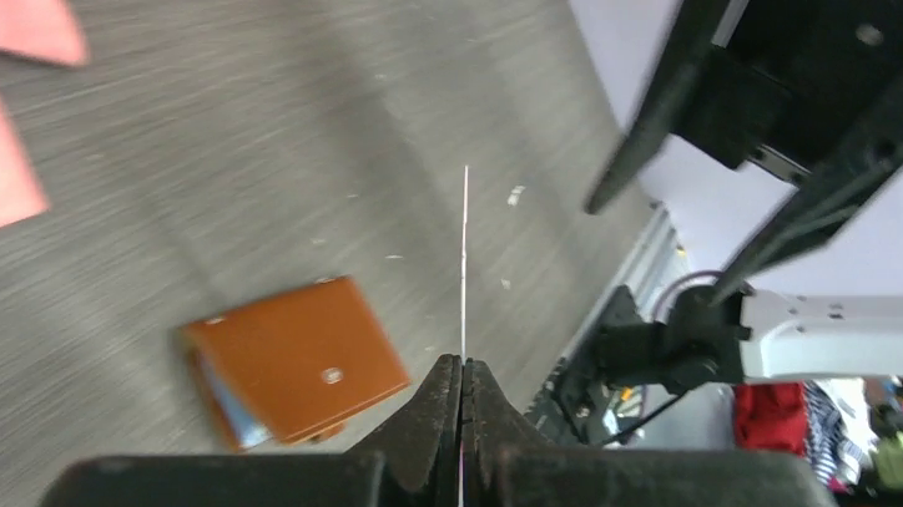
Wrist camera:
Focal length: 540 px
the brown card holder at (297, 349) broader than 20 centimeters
No
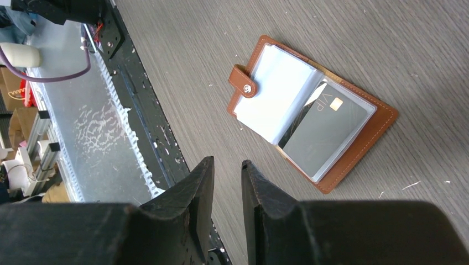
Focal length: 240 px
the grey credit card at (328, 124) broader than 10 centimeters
No
